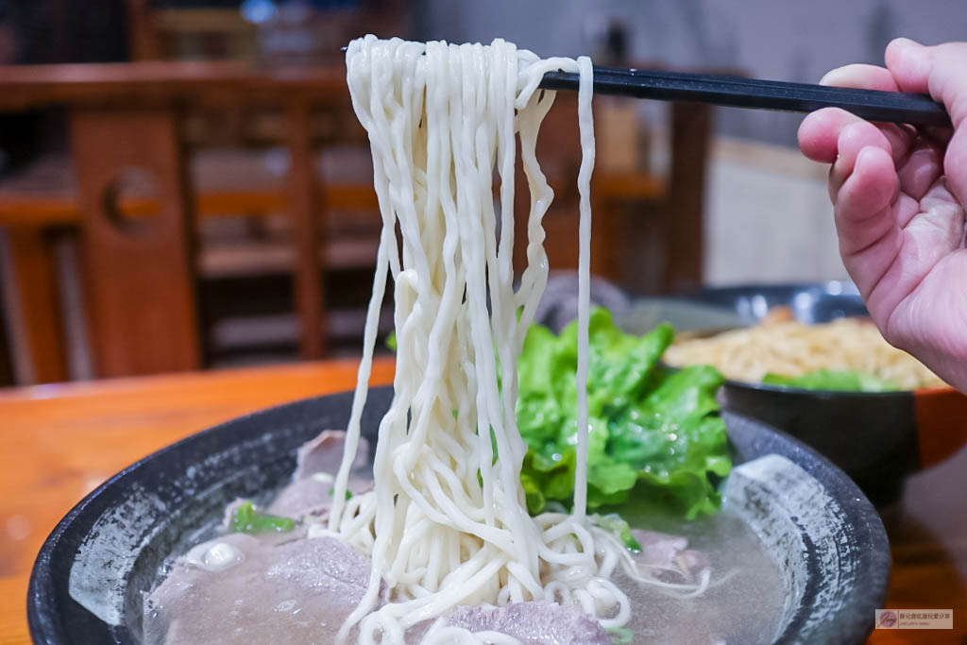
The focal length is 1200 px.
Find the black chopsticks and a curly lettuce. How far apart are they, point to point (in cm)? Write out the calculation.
Black chopsticks: pixel (758, 93), depth: about 33.0 cm
Curly lettuce: pixel (623, 421), depth: about 41.0 cm
Gap in the image plane: about 10.1 cm
Depth gap = 41.0 - 33.0 = 8.0 cm
Total distance = sqrt(gap in the image plane^2 + depth gap^2) = sqrt(10.1^2 + 8.0^2) = 12.9 cm
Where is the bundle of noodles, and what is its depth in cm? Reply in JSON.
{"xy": [804, 353], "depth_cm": 45.2}
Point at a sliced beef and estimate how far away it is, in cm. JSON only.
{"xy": [319, 477], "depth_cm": 38.8}
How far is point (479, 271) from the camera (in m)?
0.35
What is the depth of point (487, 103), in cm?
33.9
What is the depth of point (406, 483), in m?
0.35
